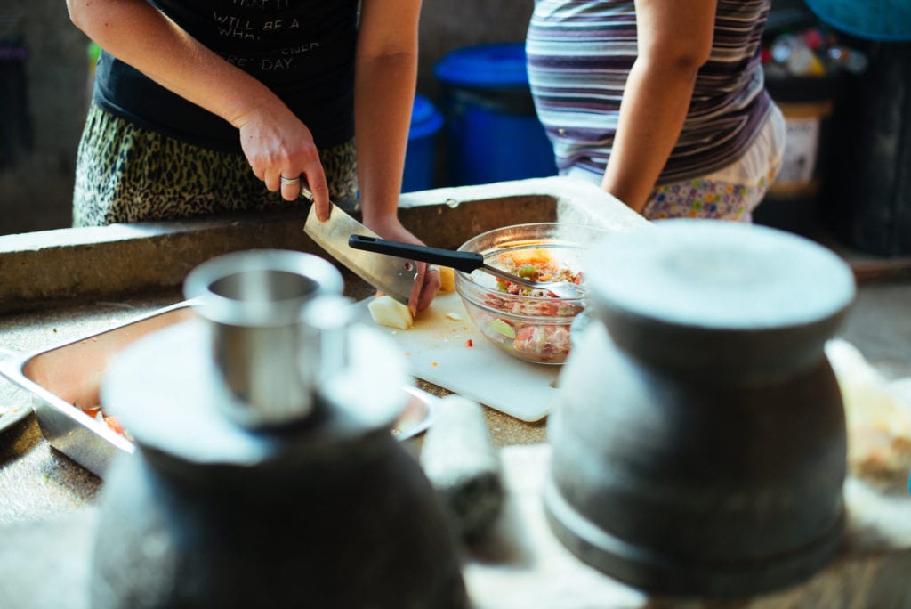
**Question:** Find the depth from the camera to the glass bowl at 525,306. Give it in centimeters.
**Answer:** 166.2 cm

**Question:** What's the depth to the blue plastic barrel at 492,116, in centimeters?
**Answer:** 343.6 cm

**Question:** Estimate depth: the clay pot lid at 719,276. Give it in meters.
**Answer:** 1.159 m

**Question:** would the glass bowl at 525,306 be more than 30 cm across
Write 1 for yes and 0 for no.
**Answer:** 0

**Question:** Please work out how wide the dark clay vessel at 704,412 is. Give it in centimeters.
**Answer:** 23.8 cm

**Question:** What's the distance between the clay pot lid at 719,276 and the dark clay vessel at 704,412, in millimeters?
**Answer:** 119 mm

